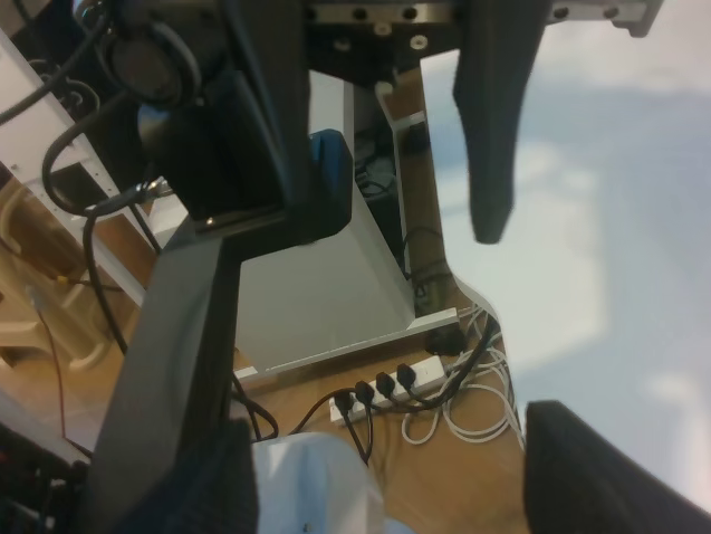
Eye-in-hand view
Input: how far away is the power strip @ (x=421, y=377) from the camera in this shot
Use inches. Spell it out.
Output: forty-eight inches
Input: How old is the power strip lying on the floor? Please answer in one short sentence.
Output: I can't tell its age from a photo.
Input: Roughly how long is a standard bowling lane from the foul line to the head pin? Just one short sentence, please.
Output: It is about 18 metres, or 60 feet, long.
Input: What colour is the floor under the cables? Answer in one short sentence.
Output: The floor is an orange-brown colour.
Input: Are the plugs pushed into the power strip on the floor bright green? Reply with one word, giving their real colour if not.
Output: Black
